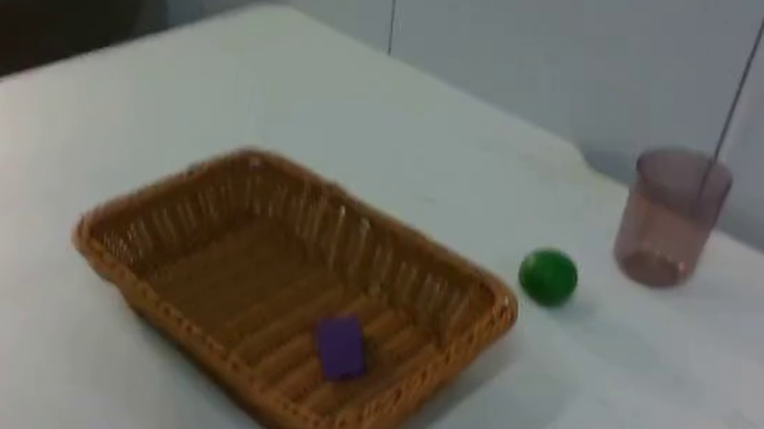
- 70 millimeters: is the block at <341, 346> wider than that? (yes/no)
- No
